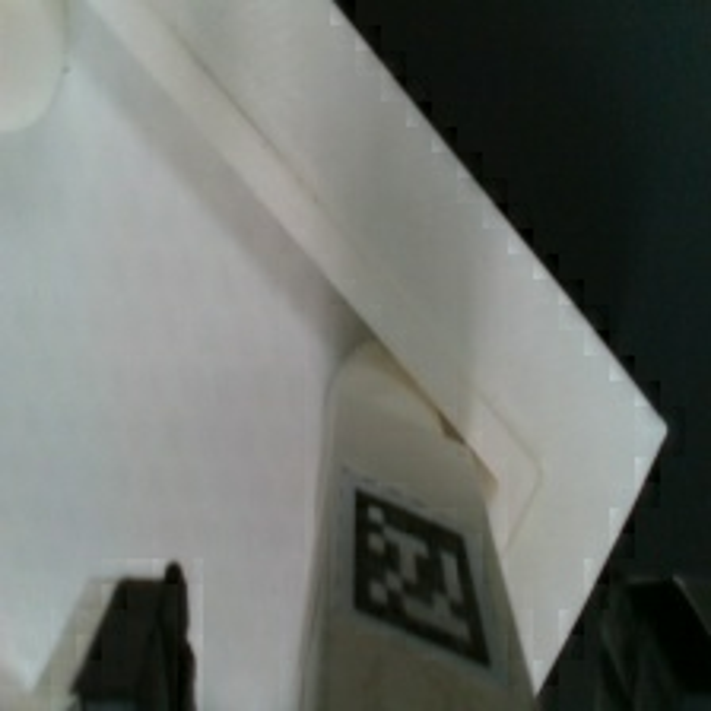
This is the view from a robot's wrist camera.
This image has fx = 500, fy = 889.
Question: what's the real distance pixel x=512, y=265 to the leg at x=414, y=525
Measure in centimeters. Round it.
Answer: The distance is about 4 cm.

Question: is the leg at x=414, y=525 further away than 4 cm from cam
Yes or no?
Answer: yes

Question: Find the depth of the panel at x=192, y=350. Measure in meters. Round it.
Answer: Close to 0.14 m.

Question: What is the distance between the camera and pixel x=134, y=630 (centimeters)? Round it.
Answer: The camera is 7 cm from pixel x=134, y=630.

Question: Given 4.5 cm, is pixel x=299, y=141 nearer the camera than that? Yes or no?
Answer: no

